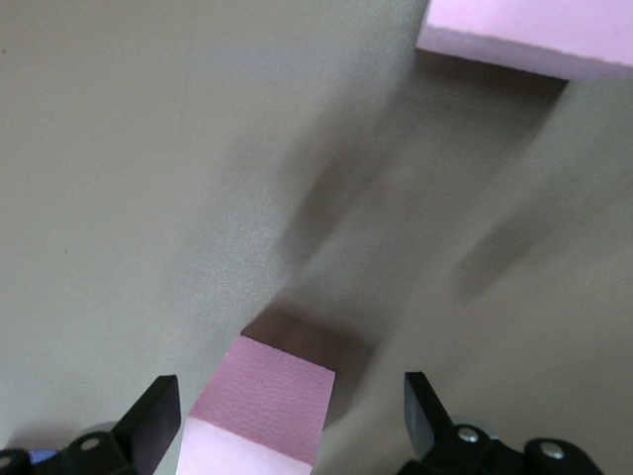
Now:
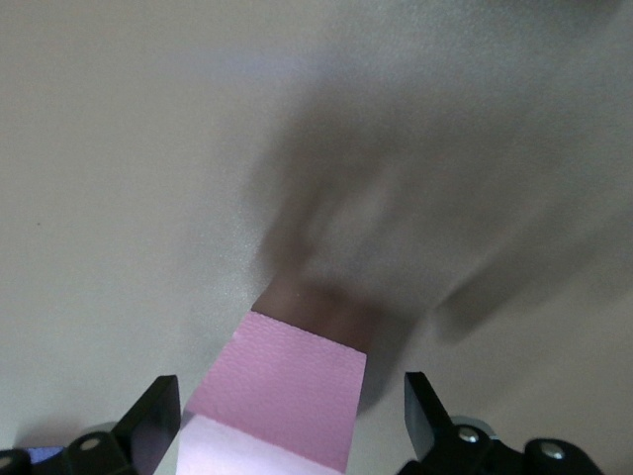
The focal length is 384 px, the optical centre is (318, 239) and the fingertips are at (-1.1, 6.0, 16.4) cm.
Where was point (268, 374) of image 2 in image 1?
[254, 388]
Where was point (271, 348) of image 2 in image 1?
[257, 367]
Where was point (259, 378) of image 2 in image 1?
[247, 391]
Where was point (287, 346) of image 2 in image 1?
[270, 365]
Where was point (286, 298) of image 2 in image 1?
[269, 326]
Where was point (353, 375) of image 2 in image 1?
[323, 389]
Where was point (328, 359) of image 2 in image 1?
[304, 376]
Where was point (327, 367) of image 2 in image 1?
[303, 383]
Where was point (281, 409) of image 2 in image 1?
[268, 418]
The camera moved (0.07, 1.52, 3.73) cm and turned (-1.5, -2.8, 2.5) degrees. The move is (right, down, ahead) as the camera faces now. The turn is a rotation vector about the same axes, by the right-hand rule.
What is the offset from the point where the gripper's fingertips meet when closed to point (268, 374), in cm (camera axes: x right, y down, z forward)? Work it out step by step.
Match in image 1: (254, 388)
Lens distortion: small
Without the rotation = (254, 388) rotated by (1.5, 2.8, -2.5) degrees = (280, 378)
Parallax in x = 280 − 268 = 12 px
Pixels from centre = 280 − 318 = -38 px
Depth = (focal length × move right − pixels from centre × move ahead) / parallax = (384 × 0.07 − (-38) × 3.73) / 12 = (26.88 − (-141.74)) / 12 = 168.62 / 12 = 14.1 cm
Right of the camera = (x − centre x) × depth / focal length = (268 − 318) × 14.1 / 384 = -1.8 cm
Down from the camera = (y − centre y) × depth / focal length = (374 − 239) × 14.1 / 384 = 5.0 cm
From the fingertips = (right, down, depth) − fingertips = (-1.8, 5.0, 14.1) − (-1.1, 6.0, 16.4) = (-0.7, -1.0, -2.3) cm
Between the fingers? maybe
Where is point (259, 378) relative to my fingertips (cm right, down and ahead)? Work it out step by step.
Match in image 1: (247, 391)
Lens distortion: small
Without the rotation = (247, 391) rotated by (1.5, 2.8, -2.5) degrees = (273, 381)
Parallax in x = 273 − 259 = 14 px
Pixels from centre = 273 − 318 = -45 px
Depth = (focal length × move right − pixels from centre × move ahead) / parallax = (384 × 0.07 − (-45) × 3.73) / 14 = (26.88 − (-167.85)) / 14 = 194.73 / 14 = 13.9 cm
Right of the camera = (x − centre x) × depth / focal length = (259 − 318) × 13.9 / 384 = -2.1 cm
Down from the camera = (y − centre y) × depth / focal length = (378 − 239) × 13.9 / 384 = 5.0 cm
From the fingertips = (right, down, depth) − fingertips = (-2.1, 5.0, 13.9) − (-1.1, 6.0, 16.4) = (-1.0, -1.0, -2.5) cm
Between the fingers? maybe
